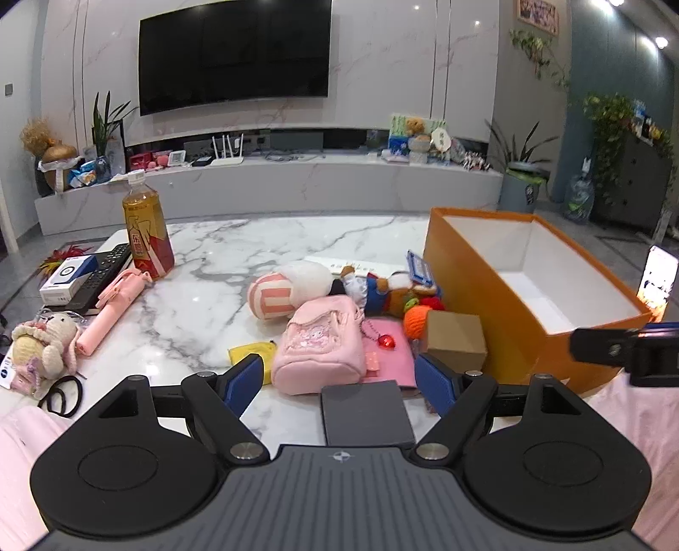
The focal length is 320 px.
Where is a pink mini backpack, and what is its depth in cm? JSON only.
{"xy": [323, 343], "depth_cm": 30.2}
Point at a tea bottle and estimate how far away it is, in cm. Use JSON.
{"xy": [147, 237], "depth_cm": 43.6}
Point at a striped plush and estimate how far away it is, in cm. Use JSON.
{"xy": [293, 288], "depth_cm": 37.1}
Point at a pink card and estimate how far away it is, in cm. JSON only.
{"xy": [391, 356], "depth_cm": 33.1}
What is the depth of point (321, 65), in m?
1.548
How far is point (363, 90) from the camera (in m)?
1.739
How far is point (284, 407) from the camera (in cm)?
29.6
